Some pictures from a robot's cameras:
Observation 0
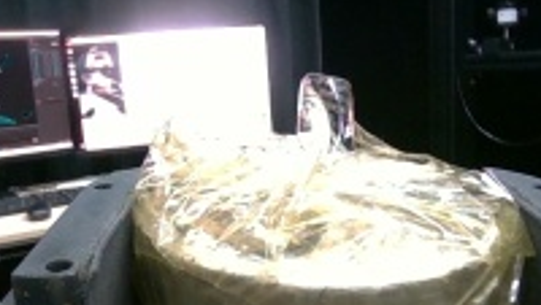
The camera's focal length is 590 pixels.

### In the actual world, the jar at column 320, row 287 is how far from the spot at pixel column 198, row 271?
0.6 inches.

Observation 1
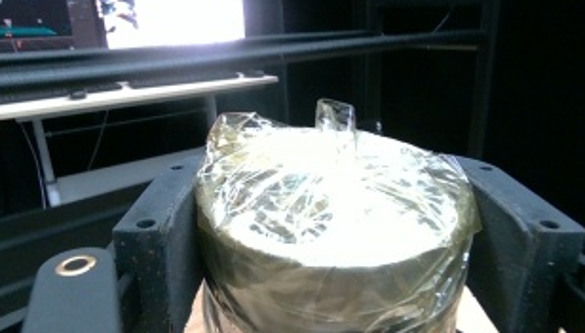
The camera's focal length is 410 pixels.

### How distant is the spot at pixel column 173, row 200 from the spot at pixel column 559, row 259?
2.8 inches.

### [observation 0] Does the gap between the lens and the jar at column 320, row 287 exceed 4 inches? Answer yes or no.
No.

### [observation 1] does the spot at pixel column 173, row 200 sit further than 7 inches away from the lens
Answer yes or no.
No.

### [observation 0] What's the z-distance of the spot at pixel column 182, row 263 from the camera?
2.9 inches.

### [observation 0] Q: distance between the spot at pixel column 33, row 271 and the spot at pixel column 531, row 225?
2.7 inches.

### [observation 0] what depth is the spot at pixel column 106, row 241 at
3.0 inches.

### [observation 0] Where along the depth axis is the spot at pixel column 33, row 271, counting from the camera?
2.7 inches.

